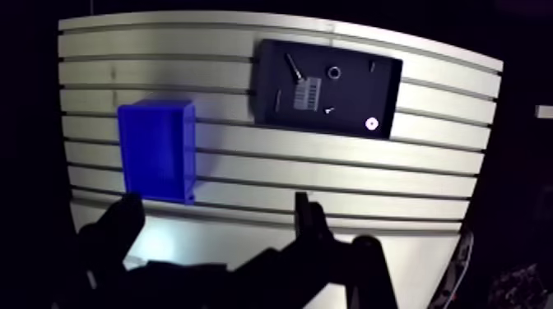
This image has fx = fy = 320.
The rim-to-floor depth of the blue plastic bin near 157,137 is 7 centimeters.
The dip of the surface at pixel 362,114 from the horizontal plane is 2°.
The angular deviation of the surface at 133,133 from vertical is 1°.
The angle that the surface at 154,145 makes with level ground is 4°.
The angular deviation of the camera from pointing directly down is 19°.
